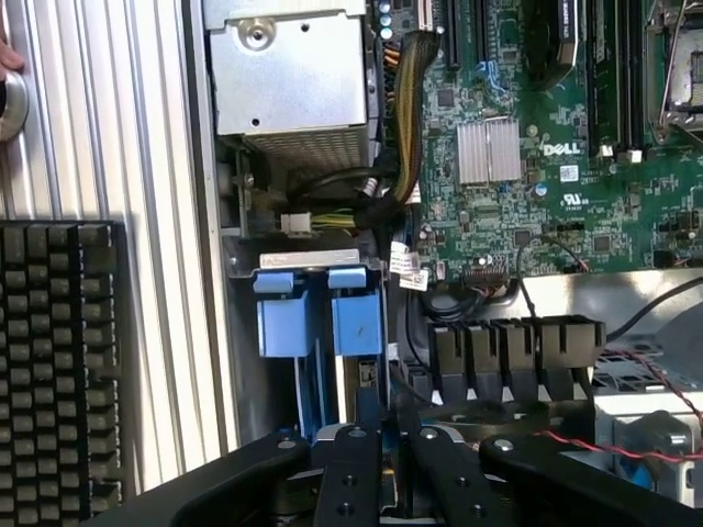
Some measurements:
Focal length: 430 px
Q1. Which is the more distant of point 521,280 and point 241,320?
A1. Point 521,280.

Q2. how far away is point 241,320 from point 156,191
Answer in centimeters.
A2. 21.3 centimeters.

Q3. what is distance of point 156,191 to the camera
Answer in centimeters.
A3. 35.9 centimeters.

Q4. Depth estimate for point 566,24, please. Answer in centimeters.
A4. 24.5 centimeters.

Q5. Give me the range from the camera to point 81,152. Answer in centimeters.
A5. 35.8 centimeters.

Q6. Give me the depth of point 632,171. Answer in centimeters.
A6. 31.6 centimeters.

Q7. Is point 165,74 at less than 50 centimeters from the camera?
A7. Yes.

